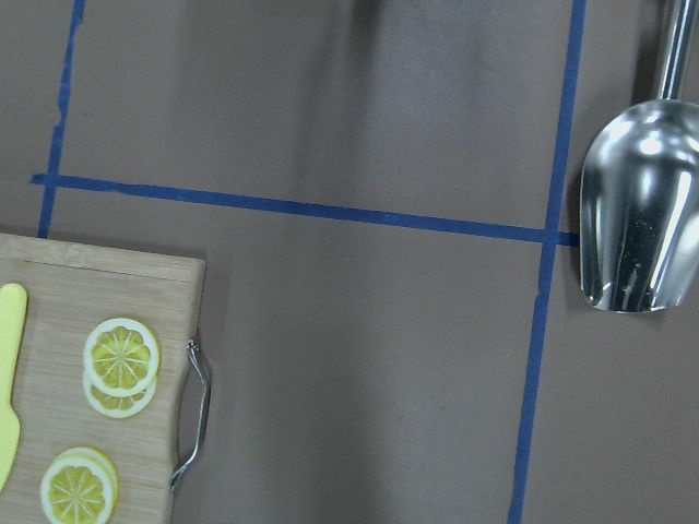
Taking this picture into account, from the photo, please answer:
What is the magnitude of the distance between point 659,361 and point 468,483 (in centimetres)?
16.7

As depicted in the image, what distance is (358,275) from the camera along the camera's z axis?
39.2cm

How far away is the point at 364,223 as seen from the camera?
392mm

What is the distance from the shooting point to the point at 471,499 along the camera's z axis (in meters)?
0.379

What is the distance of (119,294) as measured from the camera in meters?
0.389

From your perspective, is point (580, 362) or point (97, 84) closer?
point (580, 362)

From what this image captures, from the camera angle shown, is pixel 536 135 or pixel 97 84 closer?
pixel 536 135

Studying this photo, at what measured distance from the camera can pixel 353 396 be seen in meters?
0.389

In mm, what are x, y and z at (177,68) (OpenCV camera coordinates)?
(-140, -156, 409)

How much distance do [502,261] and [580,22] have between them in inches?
7.55

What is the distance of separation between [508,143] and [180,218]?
10.35 inches

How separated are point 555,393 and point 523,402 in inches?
0.95

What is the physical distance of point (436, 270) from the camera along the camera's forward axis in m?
0.387

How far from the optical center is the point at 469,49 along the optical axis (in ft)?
1.279

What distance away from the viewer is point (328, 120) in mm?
397

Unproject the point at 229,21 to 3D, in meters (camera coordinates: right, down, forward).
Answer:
(-0.097, -0.193, 0.407)

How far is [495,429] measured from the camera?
37.9 cm

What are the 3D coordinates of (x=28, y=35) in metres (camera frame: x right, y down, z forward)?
(-0.270, -0.188, 0.420)

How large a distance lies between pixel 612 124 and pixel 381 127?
6.42 inches

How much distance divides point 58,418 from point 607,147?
1.485ft

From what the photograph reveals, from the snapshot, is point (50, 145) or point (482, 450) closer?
point (482, 450)
